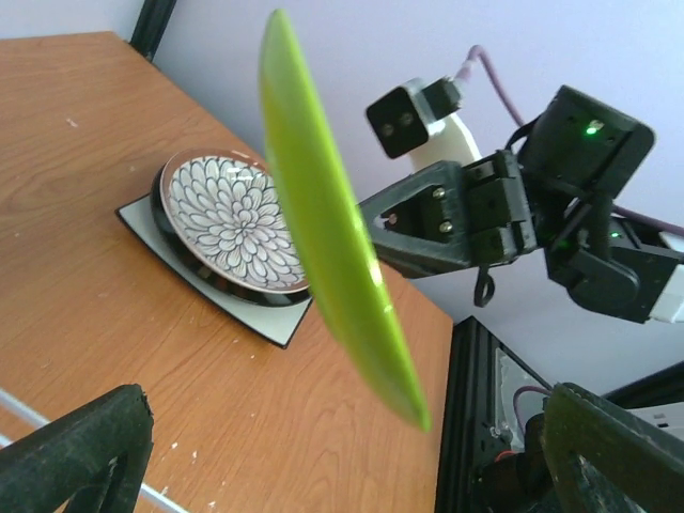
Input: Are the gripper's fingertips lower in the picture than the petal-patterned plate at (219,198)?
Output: yes
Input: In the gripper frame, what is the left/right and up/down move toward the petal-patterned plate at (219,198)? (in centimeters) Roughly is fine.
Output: 15 to the left and 7 down
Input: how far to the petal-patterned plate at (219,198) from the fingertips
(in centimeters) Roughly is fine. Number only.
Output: 43
